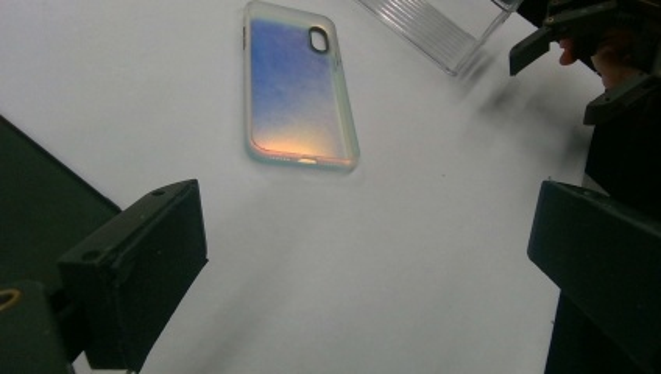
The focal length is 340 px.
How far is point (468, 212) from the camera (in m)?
0.246
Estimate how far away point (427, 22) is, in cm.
35.9
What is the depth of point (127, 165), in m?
0.175
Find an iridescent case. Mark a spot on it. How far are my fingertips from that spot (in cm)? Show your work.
Where the fingertips would meet: pixel (360, 193), depth ≈ 11.2 cm
Iridescent case: pixel (300, 86), depth ≈ 24.8 cm
Ahead = object depth − fingertip depth = 24.8 − 11.2 = 13.6 cm
Right of the fingertips ≈ -3.2 cm
Down from the fingertips ≈ -7.6 cm
Distance = √(ahead² + right² + down²) = √(13.6² + (-3.2)² + (-7.6)²) = 15.9 cm
